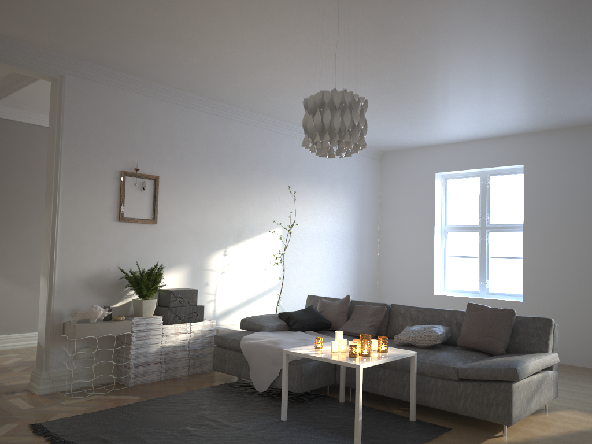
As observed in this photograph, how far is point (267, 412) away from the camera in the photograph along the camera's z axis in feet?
12.6

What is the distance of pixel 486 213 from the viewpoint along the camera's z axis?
693 cm

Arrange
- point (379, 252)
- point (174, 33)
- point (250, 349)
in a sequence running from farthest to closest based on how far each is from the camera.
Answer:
1. point (379, 252)
2. point (250, 349)
3. point (174, 33)

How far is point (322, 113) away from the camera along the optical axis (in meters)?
2.73

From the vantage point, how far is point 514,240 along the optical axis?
22.0 ft

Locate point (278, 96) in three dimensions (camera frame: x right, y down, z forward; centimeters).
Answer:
(-18, -136, 519)

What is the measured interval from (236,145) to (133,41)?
6.48 ft

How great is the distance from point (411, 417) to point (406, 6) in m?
2.83

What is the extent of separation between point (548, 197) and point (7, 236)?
6.44 metres

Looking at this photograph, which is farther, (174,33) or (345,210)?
(345,210)

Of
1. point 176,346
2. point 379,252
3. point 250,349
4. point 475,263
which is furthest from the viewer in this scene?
point 379,252

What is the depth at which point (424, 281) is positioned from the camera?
7.27 metres

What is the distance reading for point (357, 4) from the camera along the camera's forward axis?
10.7 feet

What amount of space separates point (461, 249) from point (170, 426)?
5.00 m

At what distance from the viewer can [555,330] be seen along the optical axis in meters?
4.12

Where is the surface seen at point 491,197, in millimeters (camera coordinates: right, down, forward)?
(2649, -442, 6939)

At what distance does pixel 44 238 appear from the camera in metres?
4.31

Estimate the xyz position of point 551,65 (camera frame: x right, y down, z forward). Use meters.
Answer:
(2.07, -1.34, 4.17)

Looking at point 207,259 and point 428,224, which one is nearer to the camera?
point 207,259

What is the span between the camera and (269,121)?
605 cm

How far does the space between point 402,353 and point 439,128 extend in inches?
139

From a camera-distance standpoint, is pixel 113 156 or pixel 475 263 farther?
pixel 475 263

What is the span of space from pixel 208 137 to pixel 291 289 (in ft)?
7.00
